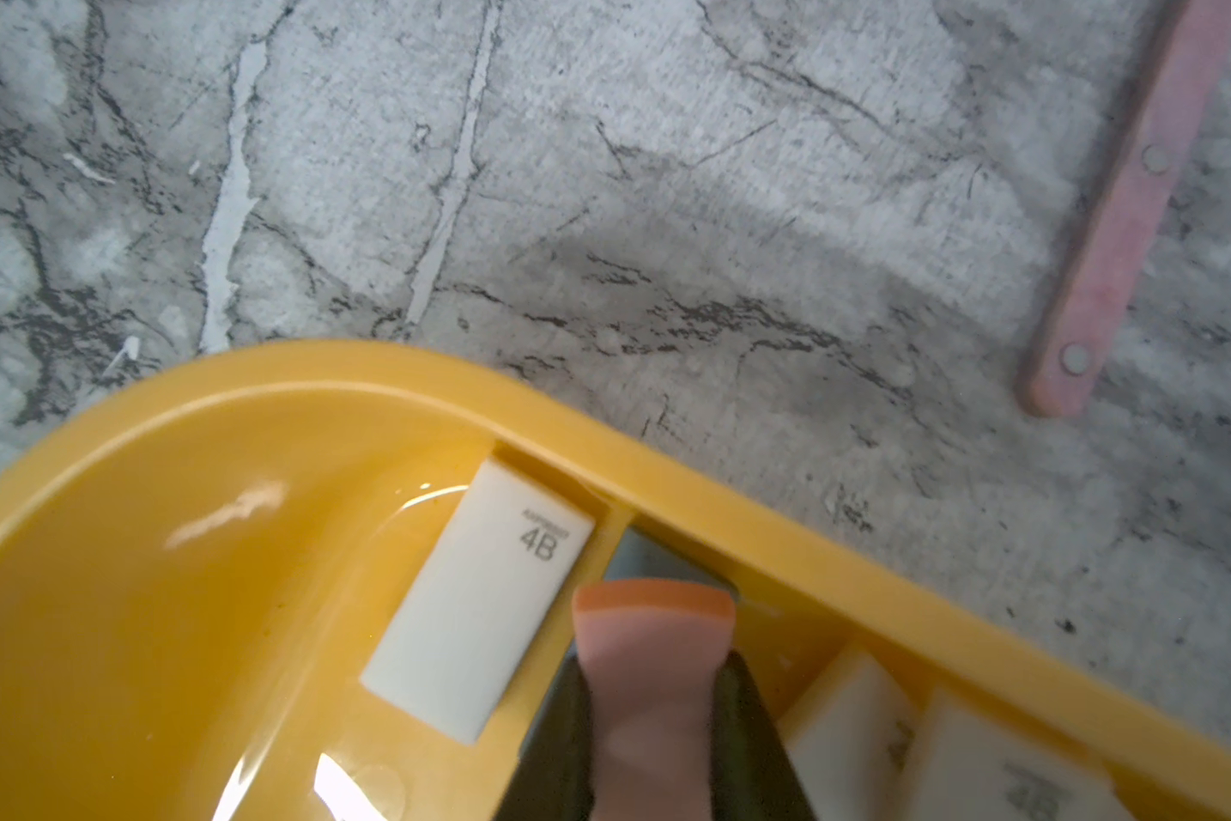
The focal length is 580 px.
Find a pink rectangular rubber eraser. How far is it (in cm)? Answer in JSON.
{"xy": [652, 631], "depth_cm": 8.2}
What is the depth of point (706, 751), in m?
0.084
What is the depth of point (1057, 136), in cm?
13.8
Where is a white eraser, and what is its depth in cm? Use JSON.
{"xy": [475, 604], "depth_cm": 10.8}
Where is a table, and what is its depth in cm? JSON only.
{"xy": [652, 130], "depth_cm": 13.8}
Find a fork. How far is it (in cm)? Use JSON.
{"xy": [1135, 176], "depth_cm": 12.7}
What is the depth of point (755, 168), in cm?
13.7
